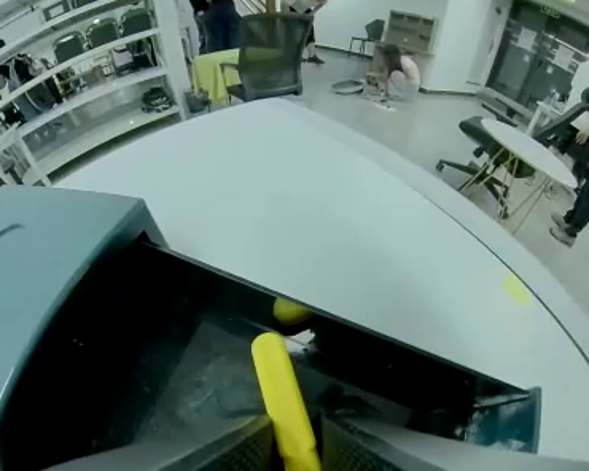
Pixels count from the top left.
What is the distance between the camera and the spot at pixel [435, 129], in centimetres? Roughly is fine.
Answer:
It's about 261 centimetres away.
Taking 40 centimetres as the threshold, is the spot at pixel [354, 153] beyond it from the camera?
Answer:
Nope.
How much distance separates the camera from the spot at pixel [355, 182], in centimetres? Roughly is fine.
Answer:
It's 25 centimetres away.
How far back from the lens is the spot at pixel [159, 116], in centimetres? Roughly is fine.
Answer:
Close to 246 centimetres.
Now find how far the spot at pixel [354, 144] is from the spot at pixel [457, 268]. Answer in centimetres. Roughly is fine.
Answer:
Straight line: 20 centimetres.
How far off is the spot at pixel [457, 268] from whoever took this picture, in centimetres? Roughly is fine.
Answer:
18 centimetres or so.
